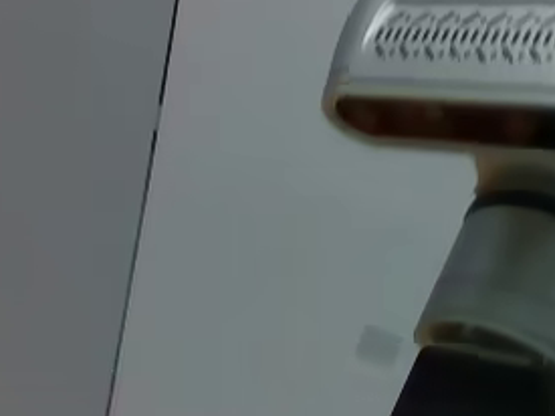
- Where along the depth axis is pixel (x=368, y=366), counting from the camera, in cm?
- Looks like 86.6 centimetres.
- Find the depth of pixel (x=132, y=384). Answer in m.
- Close to 0.917 metres.
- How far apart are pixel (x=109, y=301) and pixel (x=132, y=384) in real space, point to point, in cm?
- Best guess: 6.5 centimetres.
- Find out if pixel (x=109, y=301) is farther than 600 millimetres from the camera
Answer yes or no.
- yes
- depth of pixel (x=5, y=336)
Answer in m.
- Estimated at 0.779 metres.
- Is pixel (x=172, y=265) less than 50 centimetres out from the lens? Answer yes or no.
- no
